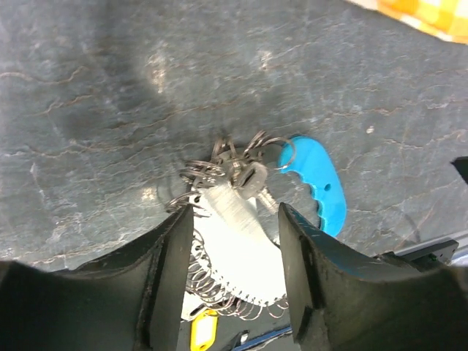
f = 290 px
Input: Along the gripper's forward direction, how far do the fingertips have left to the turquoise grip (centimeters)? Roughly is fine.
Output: About 6 centimetres
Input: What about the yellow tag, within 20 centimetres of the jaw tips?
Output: Yes
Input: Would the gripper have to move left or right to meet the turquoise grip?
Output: Right
